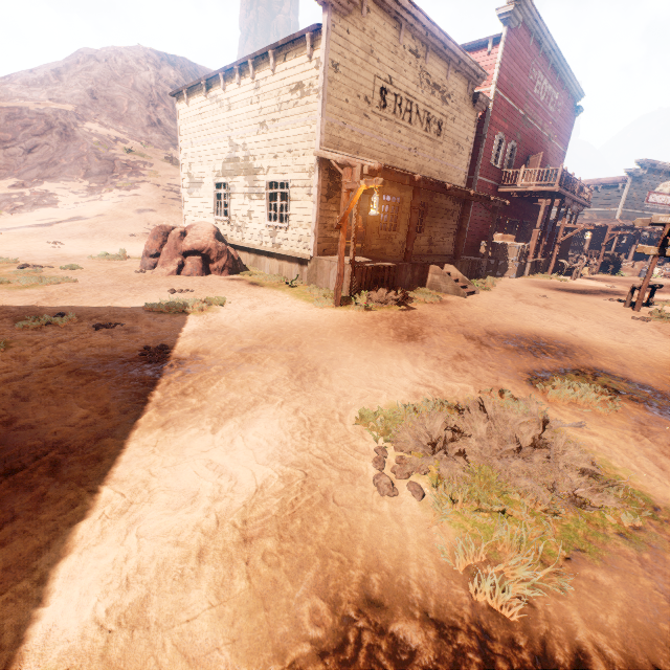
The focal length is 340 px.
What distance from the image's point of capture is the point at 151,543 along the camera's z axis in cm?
221

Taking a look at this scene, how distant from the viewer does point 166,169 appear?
32.2m

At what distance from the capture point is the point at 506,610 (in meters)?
1.97

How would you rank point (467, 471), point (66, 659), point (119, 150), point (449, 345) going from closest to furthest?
point (66, 659) < point (467, 471) < point (449, 345) < point (119, 150)

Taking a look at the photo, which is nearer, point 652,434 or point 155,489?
point 155,489

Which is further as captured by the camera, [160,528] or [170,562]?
[160,528]

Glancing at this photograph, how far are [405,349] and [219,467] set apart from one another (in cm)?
424

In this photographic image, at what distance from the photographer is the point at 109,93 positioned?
41.9 m

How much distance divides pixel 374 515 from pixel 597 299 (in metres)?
15.4

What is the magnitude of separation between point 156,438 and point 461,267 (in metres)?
14.4

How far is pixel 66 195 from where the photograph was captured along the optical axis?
26516mm

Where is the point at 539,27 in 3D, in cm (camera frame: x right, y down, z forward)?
(1080, -1621, 1767)

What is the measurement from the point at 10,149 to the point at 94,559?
44.7 metres

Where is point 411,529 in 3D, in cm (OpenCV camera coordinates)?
(57, 144, 248)

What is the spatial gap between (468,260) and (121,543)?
616 inches

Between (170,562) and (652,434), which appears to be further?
(652,434)

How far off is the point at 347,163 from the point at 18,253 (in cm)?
1312

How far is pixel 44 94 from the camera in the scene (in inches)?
1582

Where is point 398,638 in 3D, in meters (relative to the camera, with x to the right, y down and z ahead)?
(0.35, 1.66, 1.83)

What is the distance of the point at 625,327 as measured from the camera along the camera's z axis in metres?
9.52

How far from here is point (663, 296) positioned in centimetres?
1620

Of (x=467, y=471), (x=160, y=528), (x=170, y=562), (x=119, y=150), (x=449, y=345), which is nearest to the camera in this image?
(x=170, y=562)

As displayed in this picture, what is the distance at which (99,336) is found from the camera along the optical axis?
224 inches
